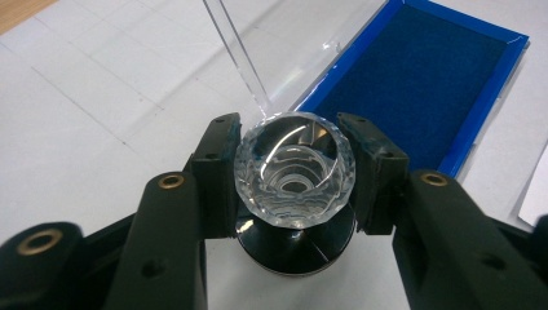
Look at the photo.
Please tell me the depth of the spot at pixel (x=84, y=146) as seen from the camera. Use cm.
16.4 cm
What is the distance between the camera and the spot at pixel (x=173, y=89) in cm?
18.0 cm
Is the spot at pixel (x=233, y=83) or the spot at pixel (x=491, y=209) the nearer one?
the spot at pixel (x=491, y=209)
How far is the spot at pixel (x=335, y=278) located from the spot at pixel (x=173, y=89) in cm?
14.5 cm
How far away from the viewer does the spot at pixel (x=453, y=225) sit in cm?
6.0 cm
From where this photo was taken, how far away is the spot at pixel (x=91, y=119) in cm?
17.2 cm
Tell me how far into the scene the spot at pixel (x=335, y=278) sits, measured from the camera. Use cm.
12.6 cm
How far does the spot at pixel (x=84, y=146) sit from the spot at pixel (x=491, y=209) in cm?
22.2 cm
